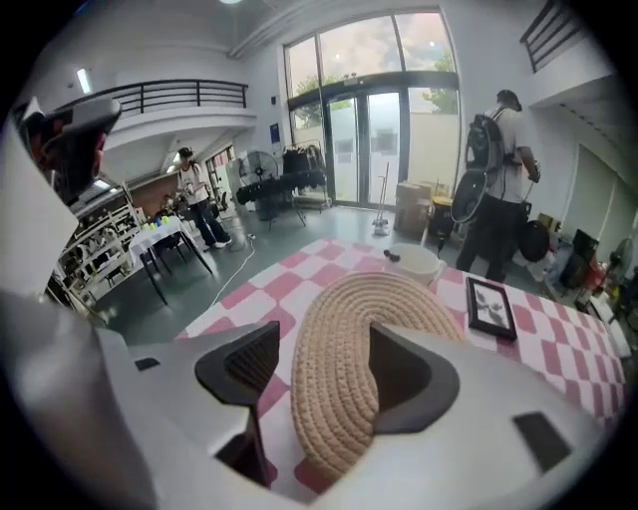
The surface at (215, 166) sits 5373 mm from the camera.
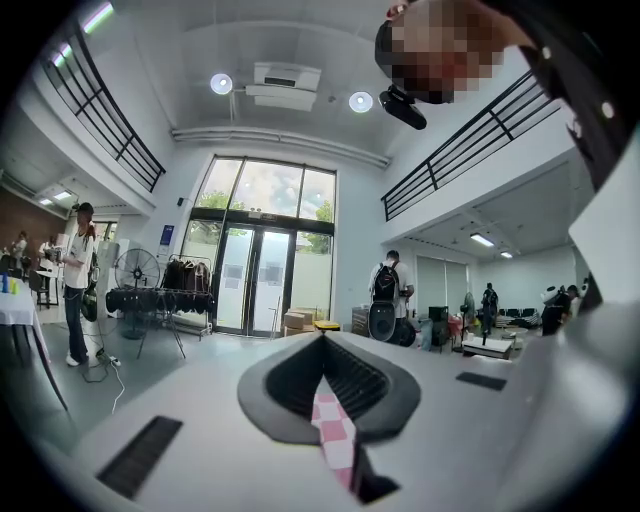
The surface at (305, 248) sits 3418 mm from the camera.
